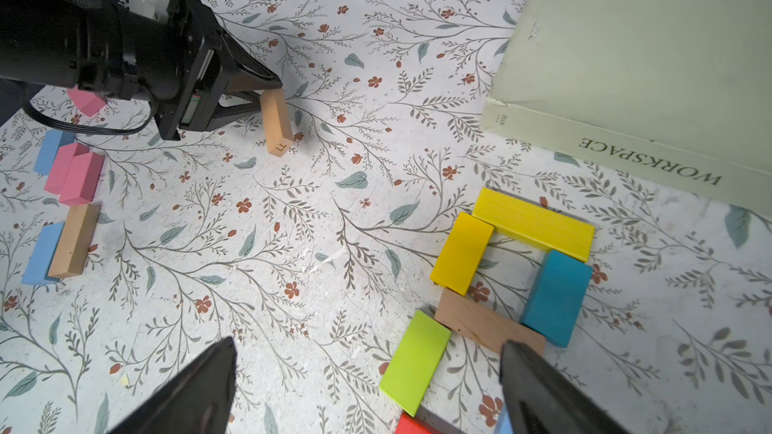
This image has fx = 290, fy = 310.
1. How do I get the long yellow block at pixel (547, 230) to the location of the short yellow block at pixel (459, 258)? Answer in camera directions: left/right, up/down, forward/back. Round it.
Left 3 inches, down 1 inch, forward 0 inches
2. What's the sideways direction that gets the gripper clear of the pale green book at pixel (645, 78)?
Left
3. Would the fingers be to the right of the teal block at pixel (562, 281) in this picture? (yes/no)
No
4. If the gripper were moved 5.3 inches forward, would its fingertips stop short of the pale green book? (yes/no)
Yes
